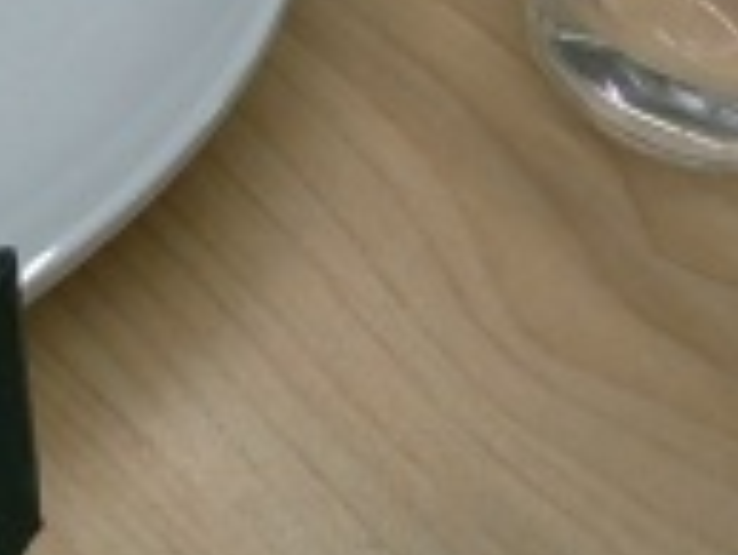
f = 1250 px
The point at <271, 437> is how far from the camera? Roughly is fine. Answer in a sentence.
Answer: The z-distance from the camera to the point at <271, 437> is 16 cm.
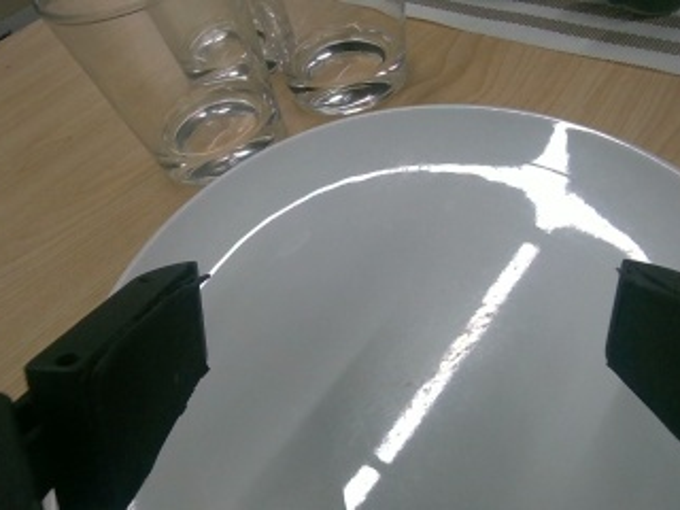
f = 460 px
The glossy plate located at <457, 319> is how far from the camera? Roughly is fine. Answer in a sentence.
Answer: The z-distance from the camera to the glossy plate located at <457, 319> is 15 cm.
